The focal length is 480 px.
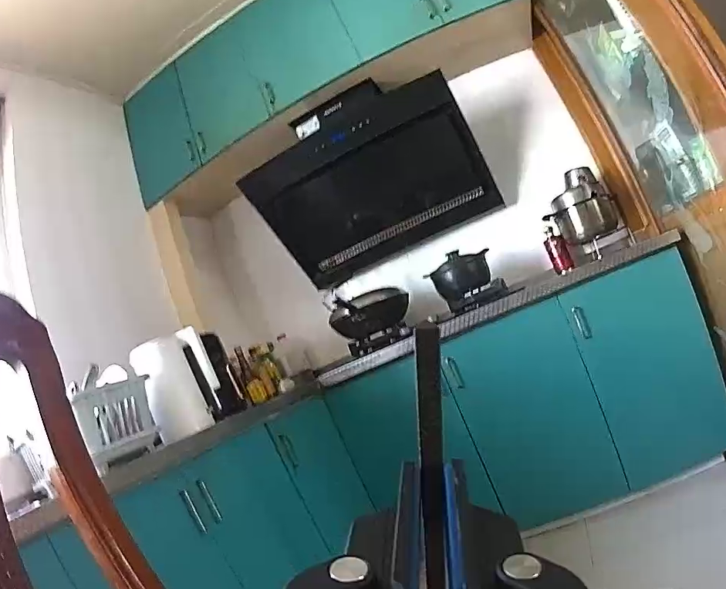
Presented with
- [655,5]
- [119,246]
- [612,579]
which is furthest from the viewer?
[119,246]

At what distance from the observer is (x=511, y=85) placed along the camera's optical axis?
193.1 cm

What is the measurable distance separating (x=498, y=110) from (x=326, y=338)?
128.4 centimetres

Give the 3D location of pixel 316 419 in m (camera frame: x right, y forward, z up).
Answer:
(-0.157, 1.515, -0.401)

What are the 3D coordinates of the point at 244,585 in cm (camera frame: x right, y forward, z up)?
(-29.0, 89.4, -63.0)

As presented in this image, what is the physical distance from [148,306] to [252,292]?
1.968 feet

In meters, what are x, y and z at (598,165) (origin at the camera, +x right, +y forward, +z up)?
(0.959, 1.776, 0.572)

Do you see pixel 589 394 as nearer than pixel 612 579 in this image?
No

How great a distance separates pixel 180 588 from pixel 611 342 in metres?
1.327

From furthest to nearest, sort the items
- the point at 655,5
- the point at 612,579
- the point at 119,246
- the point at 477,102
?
1. the point at 477,102
2. the point at 119,246
3. the point at 612,579
4. the point at 655,5

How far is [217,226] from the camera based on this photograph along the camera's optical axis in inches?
93.55

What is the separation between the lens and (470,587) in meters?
0.067

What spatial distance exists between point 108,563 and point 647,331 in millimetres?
1448

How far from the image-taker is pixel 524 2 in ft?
4.977

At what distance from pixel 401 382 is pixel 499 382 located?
318 millimetres

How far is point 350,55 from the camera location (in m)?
1.678

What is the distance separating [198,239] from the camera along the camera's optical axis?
2.258 m

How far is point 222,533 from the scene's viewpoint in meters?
0.934

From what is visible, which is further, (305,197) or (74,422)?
(305,197)

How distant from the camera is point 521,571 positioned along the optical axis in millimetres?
66

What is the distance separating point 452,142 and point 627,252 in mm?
797

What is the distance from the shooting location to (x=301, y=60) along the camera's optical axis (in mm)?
1744

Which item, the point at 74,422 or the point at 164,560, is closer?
the point at 74,422
